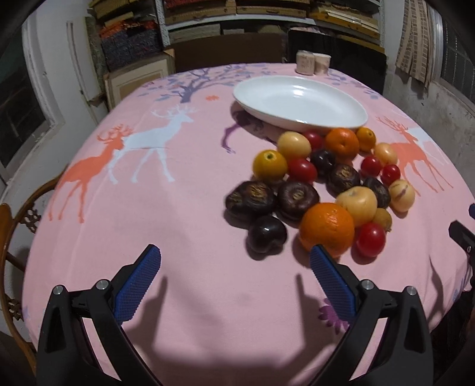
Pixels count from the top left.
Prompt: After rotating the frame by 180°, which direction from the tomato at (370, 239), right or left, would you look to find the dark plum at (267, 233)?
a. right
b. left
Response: a.

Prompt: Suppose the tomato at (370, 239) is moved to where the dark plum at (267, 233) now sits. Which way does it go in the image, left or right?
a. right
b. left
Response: b.

